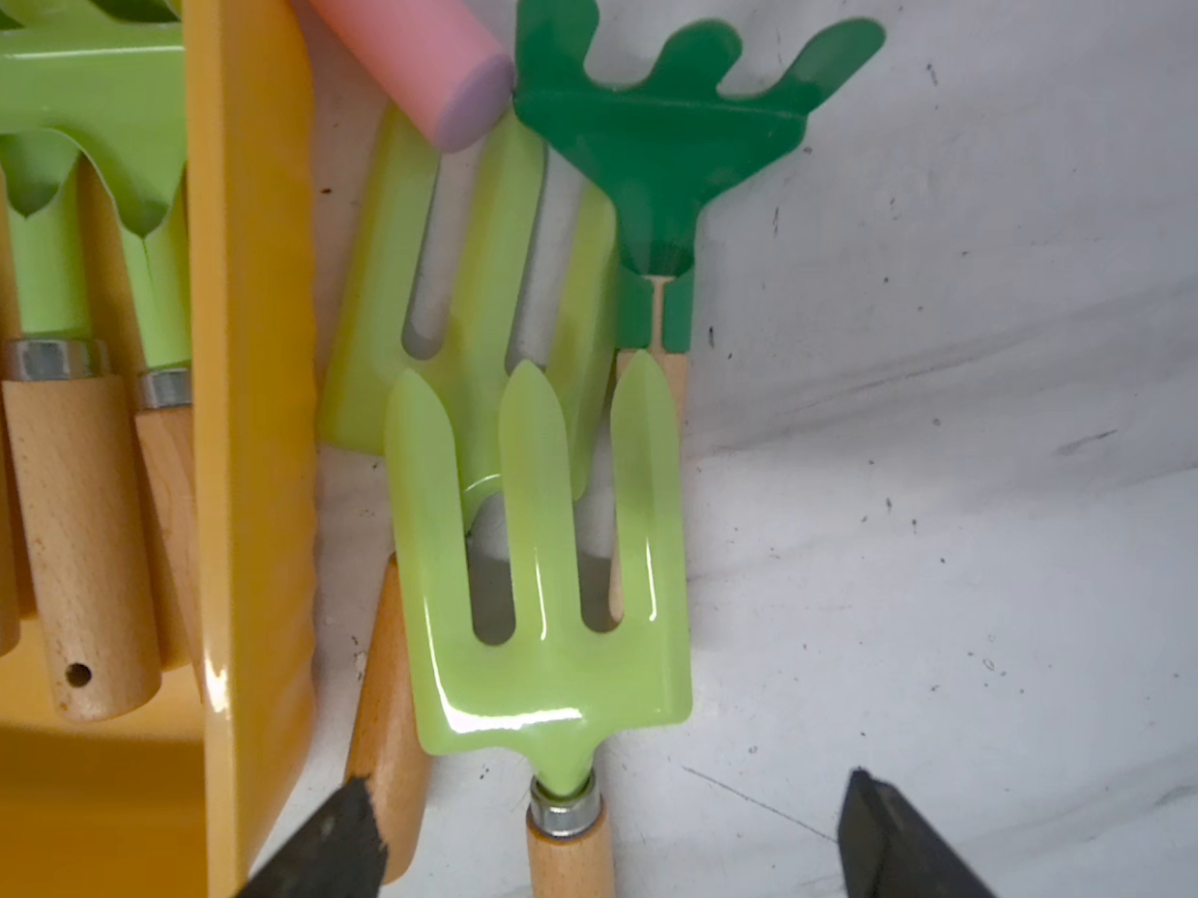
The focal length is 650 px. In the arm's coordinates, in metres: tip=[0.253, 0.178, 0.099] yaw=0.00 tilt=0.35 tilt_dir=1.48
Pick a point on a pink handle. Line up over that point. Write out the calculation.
Pink handle: at (366, 0)
Spot straight below the gripper: (613, 633)
Gap right in the image ≈ -0.053 m
Gap up in the image ≈ 0.133 m
Image right, in the arm's axes = (cos(yaw), sin(yaw)) = (cos(0.00), sin(0.00)) = (1.000, 0.000)
Image up, in the arm's axes = (-sin(yaw), cos(yaw)) = (0.000, 1.000)
Move = gap right * image right + gap up * image up = -0.053 * (1.000, 0.000) + 0.133 * (0.000, 1.000) = (-0.053, 0.133) m
Goal = tip + move = (0.253, 0.178) + (-0.053, 0.133) = (0.200, 0.311) m
Distance to move = sqrt((-0.053)^2 + 0.133^2) = 0.143 m
Already lined up (within 0.02 m)? 0.143 >= 0.02, so no
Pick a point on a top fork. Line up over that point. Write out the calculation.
Top fork: at (546, 632)
Spot straight below the gripper: (613, 633)
Gap right in the image ≈ -0.017 m
Gap up in the image ≈ 0.001 m
Image right, in the arm's axes = (cos(yaw), sin(yaw)) = (cos(0.00), sin(0.00)) = (1.000, 0.000)
Image up, in the arm's axes = (-sin(yaw), cos(yaw)) = (0.000, 1.000)
Move = gap right * image right + gap up * image up = -0.017 * (1.000, 0.000) + 0.001 * (0.000, 1.000) = (-0.017, 0.001) m
Goal = tip + move = (0.253, 0.178) + (-0.017, 0.001) = (0.236, 0.179) m
Distance to move = sqrt((-0.017)^2 + 0.001^2) = 0.017 m
Already lined up (within 0.02 m)? 0.017 < 0.02, so yes
